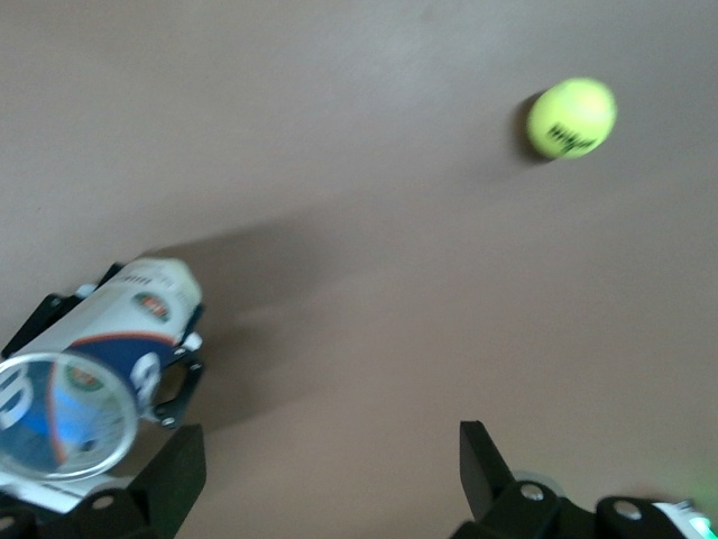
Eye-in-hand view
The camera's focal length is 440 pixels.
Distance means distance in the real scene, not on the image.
[request] For the log: distance between the spot at (433, 237) and the spot at (637, 518)?
[reply] Around 35.8 centimetres, point to point.
[request] Please report how much more distance separates the camera from the spot at (627, 336) than from the spot at (377, 244).
[reply] Roughly 8.0 centimetres.
[request] Depth check: is the spot at (637, 518) in front of the spot at (576, 136) from the camera's point of view?
[reply] Yes
[request] How far does the camera sit from the spot at (211, 200)?
[reply] Close to 39.5 centimetres.
[request] Let me know the depth of the spot at (440, 199).
[reply] Roughly 42.8 centimetres from the viewpoint.
[request] I'd like the distance from the camera to the spot at (433, 237).
[reply] It's roughly 43.9 centimetres from the lens.
[request] distance from the spot at (377, 244) to the spot at (440, 199)?
[reply] Roughly 7.6 centimetres.
